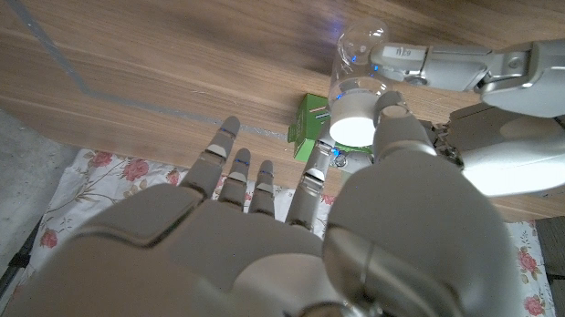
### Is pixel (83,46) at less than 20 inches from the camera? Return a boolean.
true

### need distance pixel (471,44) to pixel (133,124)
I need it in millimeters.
about 539 millimeters

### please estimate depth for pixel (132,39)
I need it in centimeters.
about 25.6 centimeters

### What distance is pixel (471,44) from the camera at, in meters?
about 0.222 meters

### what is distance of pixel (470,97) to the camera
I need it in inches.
about 11.0 inches

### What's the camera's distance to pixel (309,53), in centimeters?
about 25.0 centimeters

